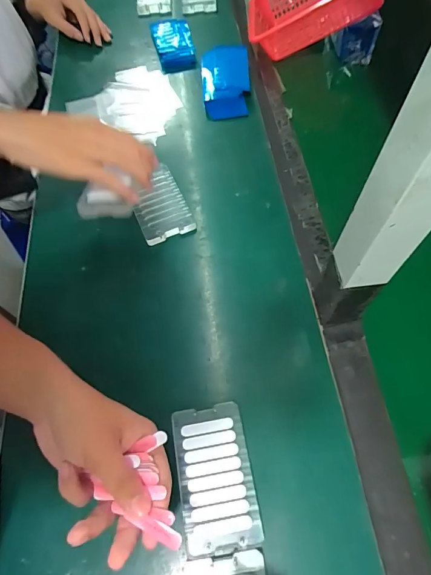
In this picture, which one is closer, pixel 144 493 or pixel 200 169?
pixel 144 493

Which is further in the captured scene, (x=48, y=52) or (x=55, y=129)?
(x=48, y=52)

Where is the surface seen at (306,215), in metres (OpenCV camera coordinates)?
(0.120, -0.095, 0.486)

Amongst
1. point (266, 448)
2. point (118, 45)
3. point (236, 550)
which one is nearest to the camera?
point (236, 550)

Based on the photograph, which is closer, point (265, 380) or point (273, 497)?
point (273, 497)

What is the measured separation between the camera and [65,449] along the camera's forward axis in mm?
291

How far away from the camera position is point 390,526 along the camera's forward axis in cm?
32.3

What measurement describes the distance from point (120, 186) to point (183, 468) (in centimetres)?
29.7

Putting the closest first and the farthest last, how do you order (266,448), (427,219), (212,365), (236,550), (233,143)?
1. (427,219)
2. (236,550)
3. (266,448)
4. (212,365)
5. (233,143)

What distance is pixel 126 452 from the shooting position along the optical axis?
0.304 m

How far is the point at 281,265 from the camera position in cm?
45.4

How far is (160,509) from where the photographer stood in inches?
11.19

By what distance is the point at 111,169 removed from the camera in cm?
39.2

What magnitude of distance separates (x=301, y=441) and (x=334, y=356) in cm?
9.6

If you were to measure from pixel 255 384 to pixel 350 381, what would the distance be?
9.9 centimetres

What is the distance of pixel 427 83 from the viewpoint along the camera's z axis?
0.190 meters

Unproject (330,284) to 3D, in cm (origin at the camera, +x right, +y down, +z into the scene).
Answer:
(11.2, -0.3, 36.2)

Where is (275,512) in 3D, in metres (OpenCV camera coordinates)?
(0.054, 0.202, 0.332)

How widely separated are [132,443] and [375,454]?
9.00 inches

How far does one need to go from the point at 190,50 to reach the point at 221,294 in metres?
0.469

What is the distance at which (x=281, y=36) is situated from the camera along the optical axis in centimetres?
61.6

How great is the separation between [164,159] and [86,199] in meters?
0.161

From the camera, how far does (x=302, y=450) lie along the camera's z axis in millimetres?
354
